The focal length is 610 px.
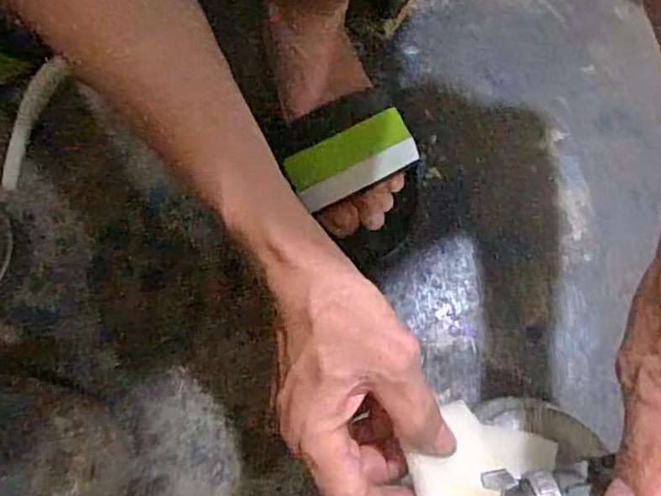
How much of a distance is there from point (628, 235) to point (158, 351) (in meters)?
0.388

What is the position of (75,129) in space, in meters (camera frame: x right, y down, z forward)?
(-0.219, -0.103, 0.536)

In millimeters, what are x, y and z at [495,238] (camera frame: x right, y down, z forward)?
(138, -9, 498)

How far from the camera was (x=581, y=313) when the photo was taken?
0.471 metres

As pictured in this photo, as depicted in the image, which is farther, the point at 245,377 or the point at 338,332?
the point at 245,377

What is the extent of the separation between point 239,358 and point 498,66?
34.9 centimetres

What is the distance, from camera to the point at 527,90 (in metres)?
0.543

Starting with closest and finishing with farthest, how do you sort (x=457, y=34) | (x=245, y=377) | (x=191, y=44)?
(x=191, y=44) < (x=245, y=377) < (x=457, y=34)

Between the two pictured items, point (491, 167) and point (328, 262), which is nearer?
point (328, 262)

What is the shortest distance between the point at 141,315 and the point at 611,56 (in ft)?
1.557

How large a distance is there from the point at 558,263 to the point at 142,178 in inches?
13.78

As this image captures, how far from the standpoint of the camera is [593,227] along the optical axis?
49.4 centimetres

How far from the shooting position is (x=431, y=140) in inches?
20.88

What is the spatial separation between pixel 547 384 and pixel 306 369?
24.5 cm

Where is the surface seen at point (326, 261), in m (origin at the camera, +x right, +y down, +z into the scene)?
(-0.001, 0.006, 0.292)

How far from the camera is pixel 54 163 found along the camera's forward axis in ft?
1.734

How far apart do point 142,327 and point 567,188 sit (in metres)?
0.366

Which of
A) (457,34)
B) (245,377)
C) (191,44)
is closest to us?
(191,44)

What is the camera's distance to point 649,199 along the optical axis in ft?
1.647

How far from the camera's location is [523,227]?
49.8 centimetres

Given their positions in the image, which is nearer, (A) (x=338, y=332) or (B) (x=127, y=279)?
(A) (x=338, y=332)

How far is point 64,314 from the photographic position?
49.3cm

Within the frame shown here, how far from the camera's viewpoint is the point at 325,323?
0.282 metres
